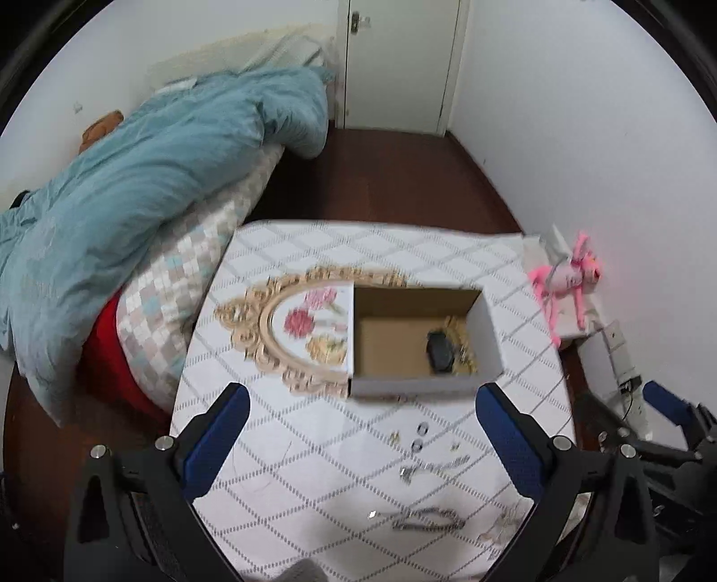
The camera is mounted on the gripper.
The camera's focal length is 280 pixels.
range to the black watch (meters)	0.308
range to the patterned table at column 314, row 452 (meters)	0.282
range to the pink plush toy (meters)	0.723
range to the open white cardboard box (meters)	0.317
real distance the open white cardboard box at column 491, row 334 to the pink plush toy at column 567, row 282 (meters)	0.668
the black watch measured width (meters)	0.034
